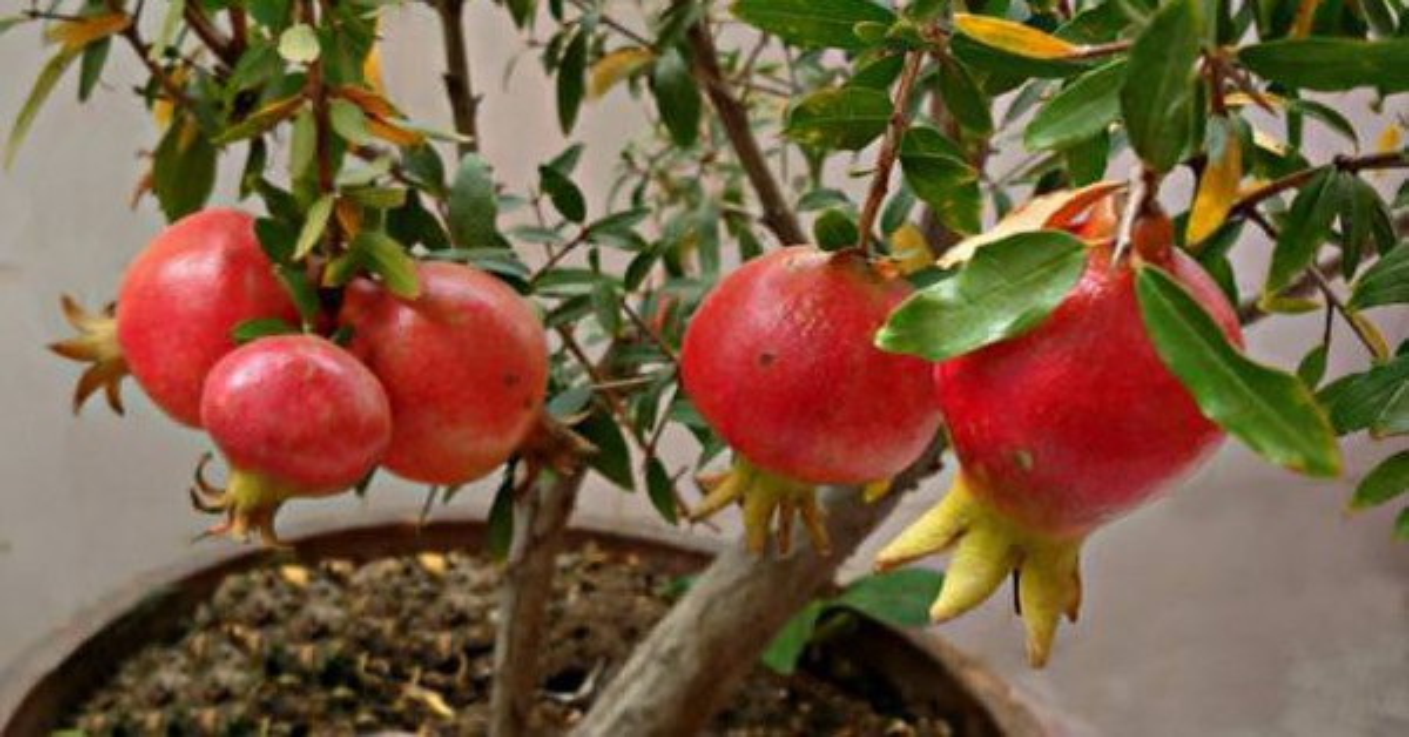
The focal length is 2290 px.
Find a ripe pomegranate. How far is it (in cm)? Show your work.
Location: (1064, 433)
Edge pixels: (952, 616), (1172, 231)
Apparent size = √((1172 - 952)² + (616 - 231)²) = 443 px
Real size ≈ 8.0 cm
Depth = focal length · real size / apparent size = 2290 · 8.0 / 443 = 41.4 cm
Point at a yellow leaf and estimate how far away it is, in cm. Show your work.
Location: (1034, 219)
Edge pixels: (940, 259), (1118, 181)
Apparent size = √((1118 - 940)² + (259 - 181)²) = 194 px
Real size ≈ 3.8 cm
Depth = focal length · real size / apparent size = 2290 · 3.8 / 194 = 44.9 cm
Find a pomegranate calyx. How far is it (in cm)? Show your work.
Location: (994, 564)
Edge pixels: (914, 522), (1079, 609)
Apparent size = √((1079 - 914)² + (609 - 522)²) = 187 px
Real size ≈ 3.6 cm
Depth = focal length · real size / apparent size = 2290 · 3.6 / 187 = 44.1 cm
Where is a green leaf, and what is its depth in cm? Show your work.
Location: (1236, 381)
Edge pixels: (1137, 287), (1335, 475)
Apparent size = √((1335 - 1137)² + (475 - 287)²) = 273 px
Real size ≈ 4.6 cm
Depth = focal length · real size / apparent size = 2290 · 4.6 / 273 = 38.6 cm
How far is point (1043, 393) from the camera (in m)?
0.41
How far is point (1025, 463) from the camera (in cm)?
41.0
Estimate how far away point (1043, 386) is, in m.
0.41
